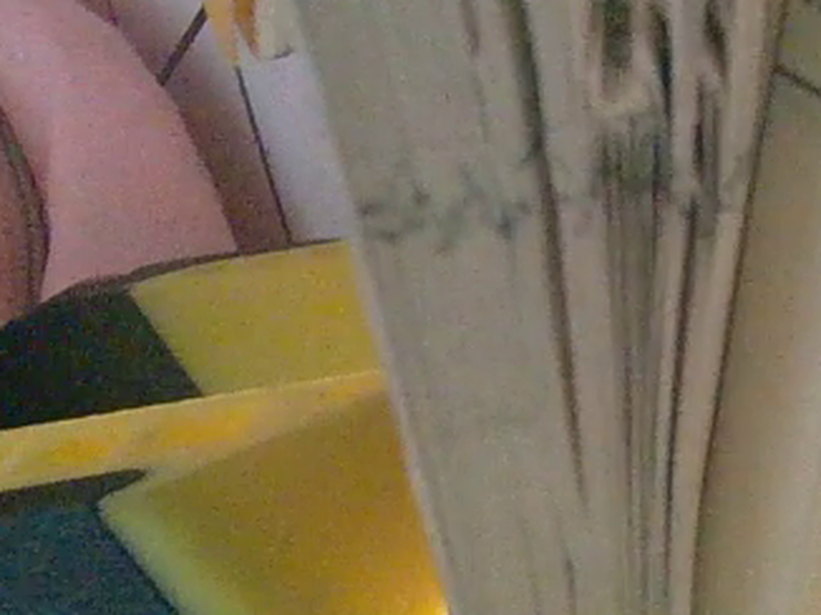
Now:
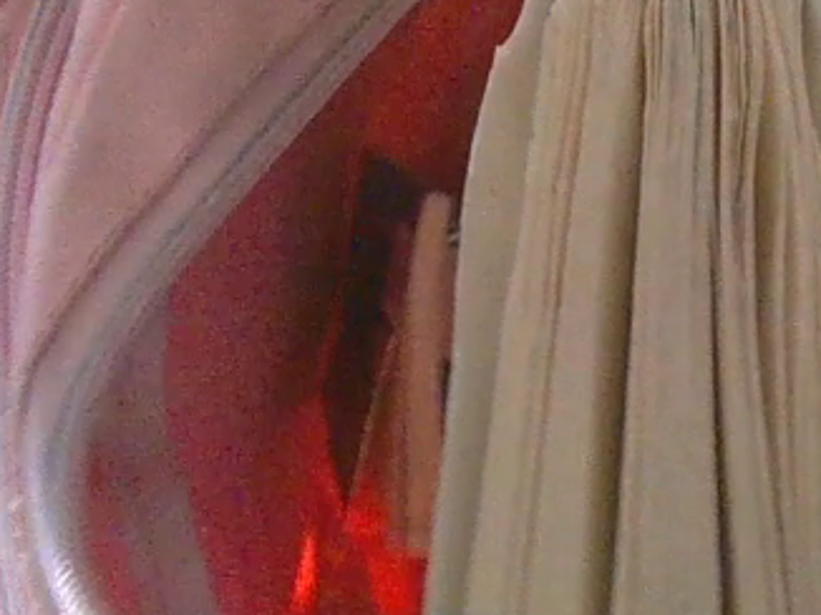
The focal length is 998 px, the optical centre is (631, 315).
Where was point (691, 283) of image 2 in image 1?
moved
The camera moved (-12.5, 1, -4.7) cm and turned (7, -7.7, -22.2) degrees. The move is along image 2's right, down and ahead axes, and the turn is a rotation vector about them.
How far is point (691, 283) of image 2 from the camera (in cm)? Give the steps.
Same point in image 1: it moved, so can't triangulate
Depth ≈ 7.3 cm
